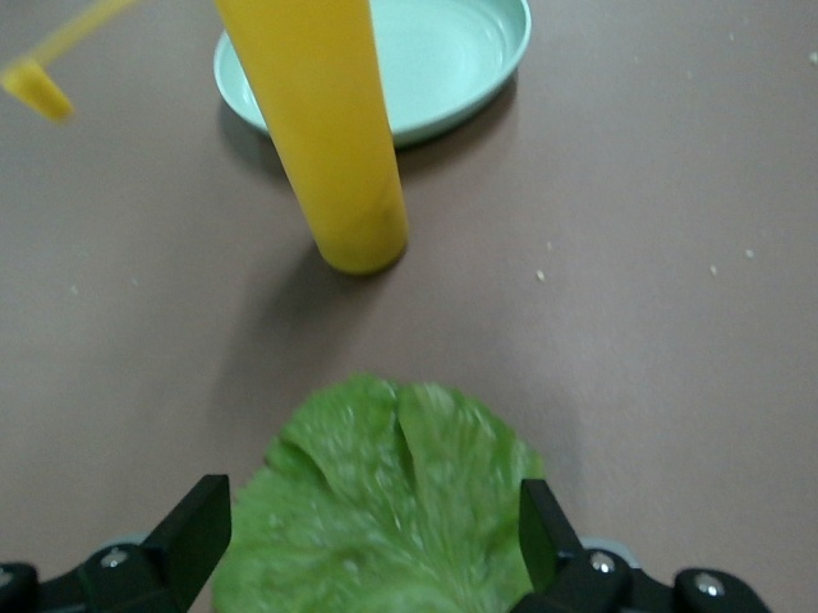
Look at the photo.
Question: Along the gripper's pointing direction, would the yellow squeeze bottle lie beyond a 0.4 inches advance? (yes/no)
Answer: yes

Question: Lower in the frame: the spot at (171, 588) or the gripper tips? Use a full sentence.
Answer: In the frame, the spot at (171, 588) appears lower than the gripper tips.

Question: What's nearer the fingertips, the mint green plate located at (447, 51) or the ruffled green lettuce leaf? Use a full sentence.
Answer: Weighing the mint green plate against the ruffled green lettuce leaf, the one closer to the hand is the ruffled green lettuce leaf.

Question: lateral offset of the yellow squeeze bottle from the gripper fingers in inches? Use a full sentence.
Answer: The side offset from the fingertips to the yellow squeeze bottle works out to 0.7 inches left.

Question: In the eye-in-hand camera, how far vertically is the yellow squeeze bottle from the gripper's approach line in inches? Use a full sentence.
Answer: The TCP, moving up or down in the tool frame to center on the yellow squeeze bottle, needs to go 4.7 inches up.

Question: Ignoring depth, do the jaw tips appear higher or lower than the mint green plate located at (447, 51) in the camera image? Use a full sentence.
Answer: In the camera image, the jaw tips appear lower than the mint green plate located at (447, 51).

